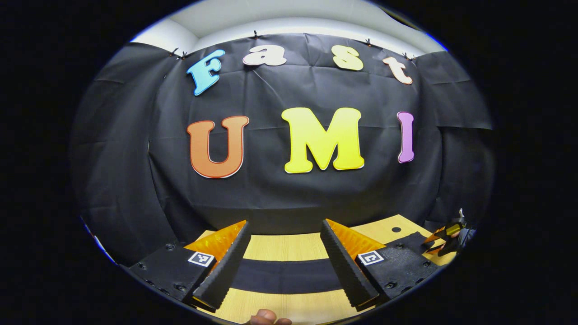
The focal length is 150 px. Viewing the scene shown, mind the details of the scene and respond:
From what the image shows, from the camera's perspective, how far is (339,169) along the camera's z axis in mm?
560

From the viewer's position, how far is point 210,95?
1.863ft

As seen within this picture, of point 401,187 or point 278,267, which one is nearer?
point 278,267

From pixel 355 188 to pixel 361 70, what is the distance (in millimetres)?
694

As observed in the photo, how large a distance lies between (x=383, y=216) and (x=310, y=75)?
0.896 meters

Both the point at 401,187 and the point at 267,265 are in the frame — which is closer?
the point at 267,265

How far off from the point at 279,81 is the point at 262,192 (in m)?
0.556

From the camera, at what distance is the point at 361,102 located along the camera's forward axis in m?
0.536

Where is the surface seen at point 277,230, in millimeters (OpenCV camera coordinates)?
(-49, 350, 615)

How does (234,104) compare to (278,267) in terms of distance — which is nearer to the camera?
(278,267)

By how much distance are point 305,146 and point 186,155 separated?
0.557 metres

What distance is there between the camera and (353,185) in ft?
1.866

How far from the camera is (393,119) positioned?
20.51 inches

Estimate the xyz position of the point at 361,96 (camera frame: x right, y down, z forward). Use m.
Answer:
(0.337, -0.359, 0.535)

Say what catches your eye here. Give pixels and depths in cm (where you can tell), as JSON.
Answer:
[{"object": "tabletop", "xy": [289, 246], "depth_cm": 55.3}, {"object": "jeans", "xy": [284, 276]}]

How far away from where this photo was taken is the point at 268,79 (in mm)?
553

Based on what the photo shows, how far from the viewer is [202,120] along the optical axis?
568 millimetres

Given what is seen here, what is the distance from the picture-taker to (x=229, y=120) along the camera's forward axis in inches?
21.96
